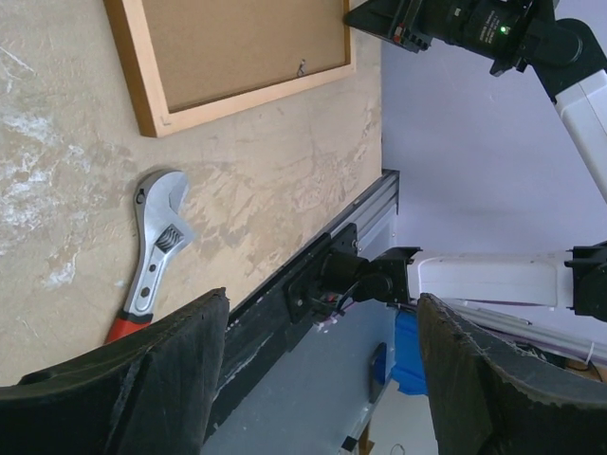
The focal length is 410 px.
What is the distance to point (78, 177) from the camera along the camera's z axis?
0.30 m

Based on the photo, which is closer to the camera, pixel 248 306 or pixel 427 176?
pixel 248 306

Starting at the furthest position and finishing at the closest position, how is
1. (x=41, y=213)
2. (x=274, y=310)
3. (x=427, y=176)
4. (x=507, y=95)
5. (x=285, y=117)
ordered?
1. (x=427, y=176)
2. (x=507, y=95)
3. (x=274, y=310)
4. (x=285, y=117)
5. (x=41, y=213)

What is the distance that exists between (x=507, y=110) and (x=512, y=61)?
26.5 cm

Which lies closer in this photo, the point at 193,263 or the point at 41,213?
the point at 41,213

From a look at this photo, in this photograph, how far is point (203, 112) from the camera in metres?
0.36

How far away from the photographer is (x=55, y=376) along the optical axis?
0.07 metres

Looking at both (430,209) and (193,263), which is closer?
(193,263)

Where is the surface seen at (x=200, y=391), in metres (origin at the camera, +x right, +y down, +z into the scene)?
(-0.029, 0.046, 0.117)

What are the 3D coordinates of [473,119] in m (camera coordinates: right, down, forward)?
(0.300, -0.189, 0.690)

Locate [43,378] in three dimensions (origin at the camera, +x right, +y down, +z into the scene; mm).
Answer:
(-45, 27, 75)

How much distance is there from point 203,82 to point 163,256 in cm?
15.5

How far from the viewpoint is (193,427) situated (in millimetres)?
111

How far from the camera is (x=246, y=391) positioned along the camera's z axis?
521mm

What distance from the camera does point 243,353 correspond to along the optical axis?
50.0 cm

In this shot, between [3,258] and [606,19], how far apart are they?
2.407 ft

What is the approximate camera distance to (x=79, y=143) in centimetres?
29.5

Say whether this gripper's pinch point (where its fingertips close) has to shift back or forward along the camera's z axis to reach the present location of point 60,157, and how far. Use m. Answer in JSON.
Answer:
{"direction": "forward", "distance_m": 0.139}

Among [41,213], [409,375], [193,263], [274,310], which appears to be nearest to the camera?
[41,213]

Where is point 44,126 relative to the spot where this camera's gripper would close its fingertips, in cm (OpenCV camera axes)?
(-17.2, -9.0, 12.8)

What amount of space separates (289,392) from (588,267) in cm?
44.4

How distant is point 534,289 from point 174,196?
398 millimetres

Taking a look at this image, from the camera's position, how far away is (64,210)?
0.972ft

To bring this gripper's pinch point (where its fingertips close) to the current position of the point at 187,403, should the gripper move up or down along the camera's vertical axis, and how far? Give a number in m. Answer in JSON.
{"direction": "down", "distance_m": 0.020}

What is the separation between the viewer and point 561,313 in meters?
0.73

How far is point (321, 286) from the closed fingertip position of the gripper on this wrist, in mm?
469

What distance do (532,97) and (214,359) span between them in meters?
0.68
